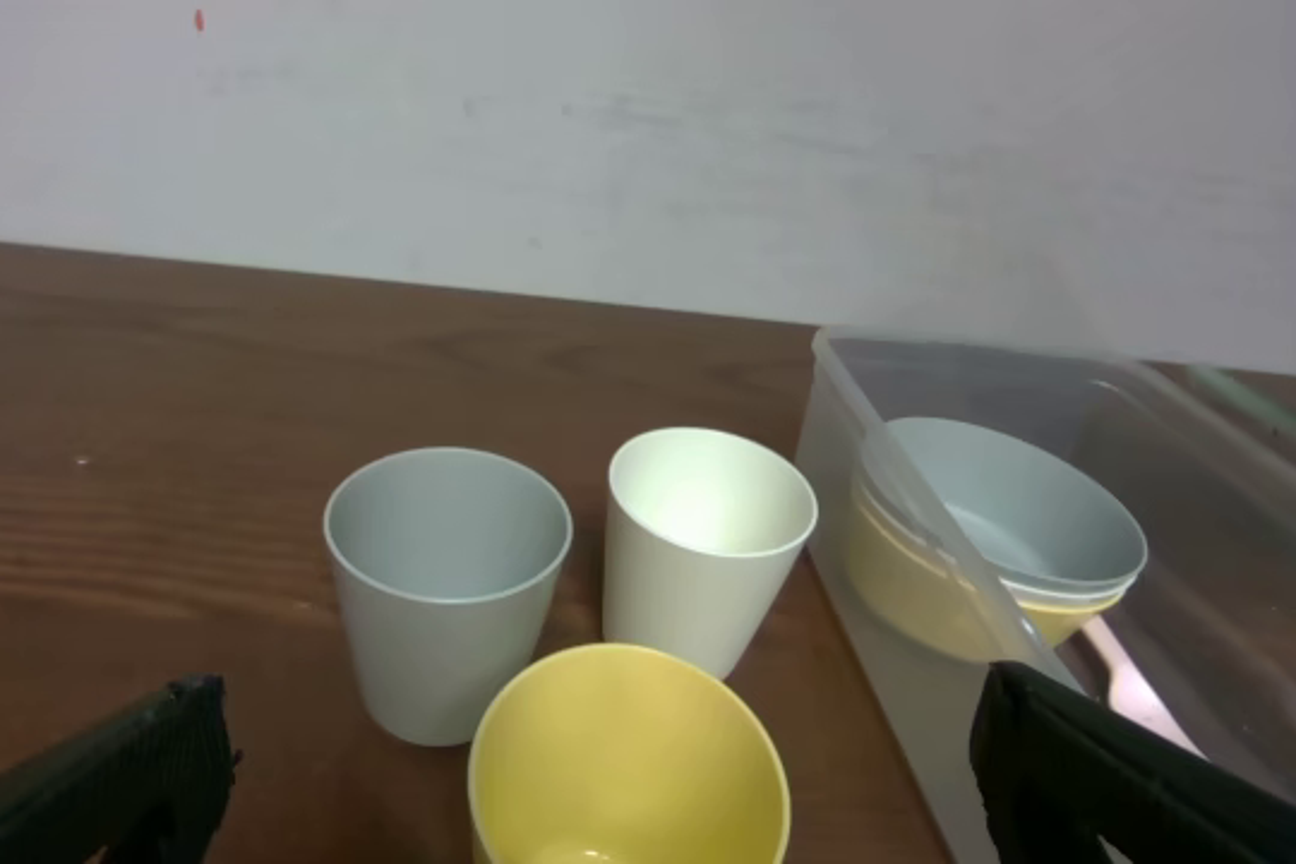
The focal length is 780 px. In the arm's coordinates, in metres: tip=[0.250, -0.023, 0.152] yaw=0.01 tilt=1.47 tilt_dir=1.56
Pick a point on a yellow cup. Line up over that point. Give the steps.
Yellow cup: pixel (625, 769)
Spot straight below the gripper: below the picture
Error right in the picture: about 0.032 m
Error up in the picture: about 0.077 m
Picture right, in the arm's axes = (cos(yaw), sin(yaw)) = (cos(0.01), sin(0.01)) = (1.000, 0.010)
Picture up, in the arm's axes = (-sin(yaw), cos(yaw)) = (-0.010, 1.000)
Move = error right * picture right + error up * picture up = 0.032 * (1.000, 0.010) + 0.077 * (-0.010, 1.000) = (0.031, 0.077) m
Target = tip + move = (0.250, -0.023) + (0.031, 0.077) = (0.281, 0.054) m
Length of the move = sqrt(0.031^2 + 0.077^2) = 0.083 m
Lined up before moving (within 0.02 m)? 0.083 >= 0.02, so no
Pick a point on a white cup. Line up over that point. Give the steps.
White cup: pixel (711, 507)
Spot straight below the gripper: below the picture
Error right in the picture: about 0.070 m
Error up in the picture: about 0.194 m
Picture right, in the arm's axes = (cos(yaw), sin(yaw)) = (cos(0.01), sin(0.01)) = (1.000, 0.010)
Picture up, in the arm's axes = (-sin(yaw), cos(yaw)) = (-0.010, 1.000)
Move = error right * picture right + error up * picture up = 0.070 * (1.000, 0.010) + 0.194 * (-0.010, 1.000) = (0.068, 0.195) m
Target = tip + move = (0.250, -0.023) + (0.068, 0.195) = (0.318, 0.172) m
Length of the move = sqrt(0.068^2 + 0.195^2) = 0.207 m
Lined up before moving (within 0.02 m)? 0.207 >= 0.02, so no
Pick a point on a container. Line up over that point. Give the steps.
Container: pixel (1230, 620)
Spot straight below the gripper: below the picture
Error right in the picture: about 0.305 m
Error up in the picture: about 0.180 m
Picture right, in the arm's axes = (cos(yaw), sin(yaw)) = (cos(0.01), sin(0.01)) = (1.000, 0.010)
Picture up, in the arm's axes = (-sin(yaw), cos(yaw)) = (-0.010, 1.000)
Move = error right * picture right + error up * picture up = 0.305 * (1.000, 0.010) + 0.180 * (-0.010, 1.000) = (0.303, 0.183) m
Target = tip + move = (0.250, -0.023) + (0.303, 0.183) = (0.553, 0.160) m
Length of the move = sqrt(0.303^2 + 0.183^2) = 0.354 m
Lined up before moving (within 0.02 m)? 0.354 >= 0.02, so no
